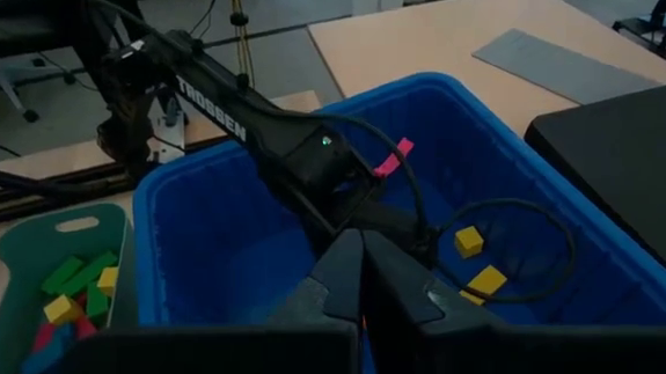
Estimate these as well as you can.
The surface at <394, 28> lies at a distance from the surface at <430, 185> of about 57.5 cm.
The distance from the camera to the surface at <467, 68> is 88.4 cm.
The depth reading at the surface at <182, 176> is 47.2 cm.
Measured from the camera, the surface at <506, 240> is 49.3 cm away.
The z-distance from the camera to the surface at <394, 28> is 101.8 cm.
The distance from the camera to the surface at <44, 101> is 212.4 cm.
